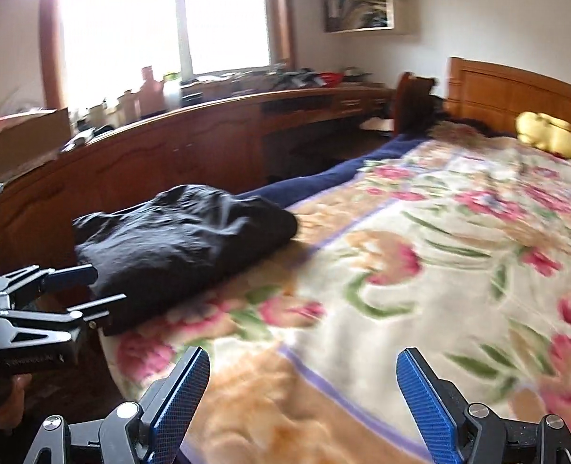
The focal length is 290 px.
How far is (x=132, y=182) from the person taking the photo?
89.1 centimetres

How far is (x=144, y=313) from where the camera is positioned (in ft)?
1.11

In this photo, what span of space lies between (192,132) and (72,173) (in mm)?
451

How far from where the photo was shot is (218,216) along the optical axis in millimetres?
436

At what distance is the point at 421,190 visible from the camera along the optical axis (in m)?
0.66

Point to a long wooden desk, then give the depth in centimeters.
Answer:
(211,133), 104.6 centimeters

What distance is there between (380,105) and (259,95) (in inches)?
37.52

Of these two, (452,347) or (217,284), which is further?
(217,284)

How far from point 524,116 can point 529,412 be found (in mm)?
1514

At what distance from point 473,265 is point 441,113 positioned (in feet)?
4.52

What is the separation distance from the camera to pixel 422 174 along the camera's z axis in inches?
30.22

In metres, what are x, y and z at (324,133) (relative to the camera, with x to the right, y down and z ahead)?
(0.211, -0.561, 1.591)

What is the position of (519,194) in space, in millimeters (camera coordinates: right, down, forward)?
(662, -137, 640)

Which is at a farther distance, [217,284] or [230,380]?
[217,284]

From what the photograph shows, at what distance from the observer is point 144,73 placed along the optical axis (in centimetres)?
103.6

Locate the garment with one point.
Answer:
[183, 241]

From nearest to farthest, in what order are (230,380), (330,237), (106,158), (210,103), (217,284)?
(230,380)
(217,284)
(330,237)
(106,158)
(210,103)

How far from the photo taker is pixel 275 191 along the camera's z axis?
2.209 feet

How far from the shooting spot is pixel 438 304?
1.065ft
